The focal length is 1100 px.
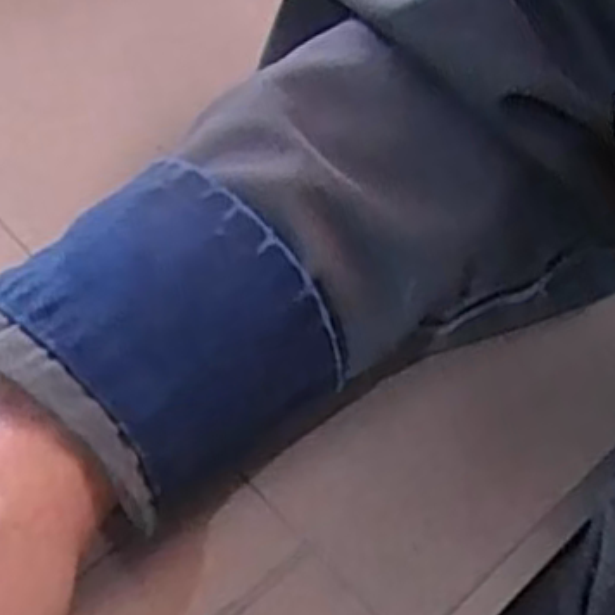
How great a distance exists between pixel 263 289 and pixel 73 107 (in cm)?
16.3

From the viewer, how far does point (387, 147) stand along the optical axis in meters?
0.318

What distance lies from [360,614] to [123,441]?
9.3cm

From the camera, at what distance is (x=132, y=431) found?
0.271 m

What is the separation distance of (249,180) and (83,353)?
67mm

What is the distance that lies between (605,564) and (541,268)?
0.096 metres

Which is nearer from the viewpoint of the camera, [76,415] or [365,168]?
[76,415]

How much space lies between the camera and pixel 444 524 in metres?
0.334

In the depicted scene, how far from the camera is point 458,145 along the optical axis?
31.8 cm

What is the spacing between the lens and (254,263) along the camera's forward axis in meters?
0.290

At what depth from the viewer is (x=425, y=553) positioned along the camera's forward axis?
1.079ft

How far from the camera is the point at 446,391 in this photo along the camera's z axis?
14.15 inches

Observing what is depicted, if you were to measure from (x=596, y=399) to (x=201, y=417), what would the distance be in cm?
14.3

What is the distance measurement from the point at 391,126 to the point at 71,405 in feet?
0.402

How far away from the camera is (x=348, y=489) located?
1.107ft

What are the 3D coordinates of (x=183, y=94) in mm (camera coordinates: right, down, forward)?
(-47, -82, 423)

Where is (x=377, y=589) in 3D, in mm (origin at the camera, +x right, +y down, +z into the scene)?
(20, 81, 322)

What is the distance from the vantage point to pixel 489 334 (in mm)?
370

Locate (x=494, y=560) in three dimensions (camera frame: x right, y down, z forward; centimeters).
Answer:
(5.5, 7.4, 32.9)
